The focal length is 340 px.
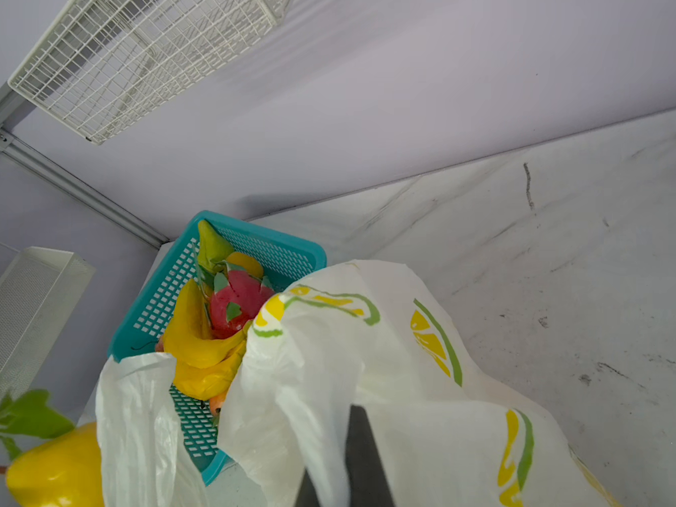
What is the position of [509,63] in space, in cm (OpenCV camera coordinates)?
(19.5, -20.3, 37.1)

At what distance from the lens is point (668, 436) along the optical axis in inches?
10.31

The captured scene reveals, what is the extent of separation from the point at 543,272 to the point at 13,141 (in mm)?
932

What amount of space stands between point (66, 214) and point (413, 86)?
0.771 metres

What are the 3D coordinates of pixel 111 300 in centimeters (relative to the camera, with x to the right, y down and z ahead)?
(-52.8, 10.1, 80.1)

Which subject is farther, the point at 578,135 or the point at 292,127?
the point at 292,127

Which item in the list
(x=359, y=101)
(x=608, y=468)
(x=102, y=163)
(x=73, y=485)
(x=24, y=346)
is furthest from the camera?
(x=102, y=163)

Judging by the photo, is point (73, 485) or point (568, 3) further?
point (568, 3)

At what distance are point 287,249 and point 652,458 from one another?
1.270 feet

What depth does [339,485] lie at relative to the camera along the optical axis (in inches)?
2.77

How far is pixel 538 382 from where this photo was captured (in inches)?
12.57

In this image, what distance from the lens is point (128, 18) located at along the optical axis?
1.250ft

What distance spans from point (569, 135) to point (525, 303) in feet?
0.734

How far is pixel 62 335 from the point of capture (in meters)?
0.717

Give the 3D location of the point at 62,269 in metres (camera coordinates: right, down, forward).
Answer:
(-0.480, 0.025, 0.594)

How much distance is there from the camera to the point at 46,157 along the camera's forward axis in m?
0.699

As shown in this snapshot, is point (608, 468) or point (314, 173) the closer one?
point (608, 468)

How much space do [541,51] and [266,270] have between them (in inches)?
18.58

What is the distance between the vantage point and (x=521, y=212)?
0.402m

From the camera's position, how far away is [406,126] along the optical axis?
1.537ft

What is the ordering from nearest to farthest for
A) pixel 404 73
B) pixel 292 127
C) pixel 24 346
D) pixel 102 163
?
1. pixel 404 73
2. pixel 292 127
3. pixel 24 346
4. pixel 102 163

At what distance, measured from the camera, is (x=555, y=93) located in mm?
390

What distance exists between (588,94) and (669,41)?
7.5 centimetres
